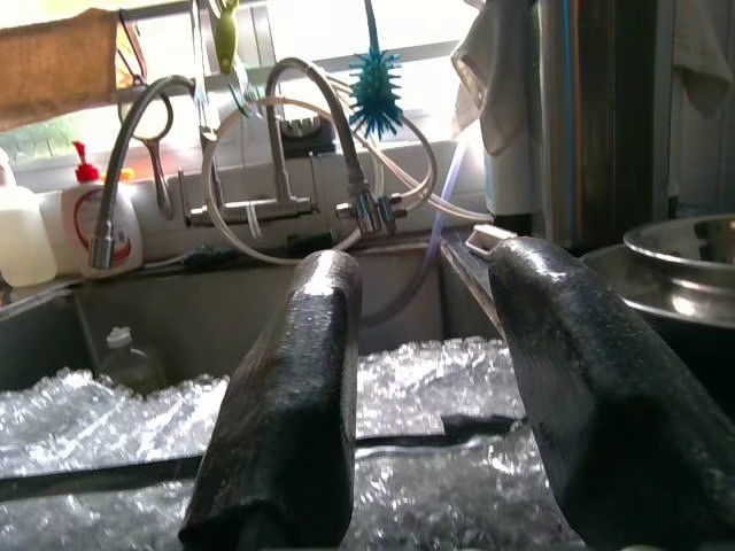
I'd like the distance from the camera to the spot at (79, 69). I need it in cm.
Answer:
I'd say 63.8 centimetres.
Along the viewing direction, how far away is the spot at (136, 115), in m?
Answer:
0.489 metres or so.
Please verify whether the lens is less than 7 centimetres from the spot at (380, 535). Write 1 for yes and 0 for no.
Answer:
0
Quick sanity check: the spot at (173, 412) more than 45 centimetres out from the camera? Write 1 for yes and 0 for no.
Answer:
0
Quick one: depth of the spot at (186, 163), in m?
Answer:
It's about 0.659 metres away.
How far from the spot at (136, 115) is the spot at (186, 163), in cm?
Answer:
That's roughly 17.1 centimetres.
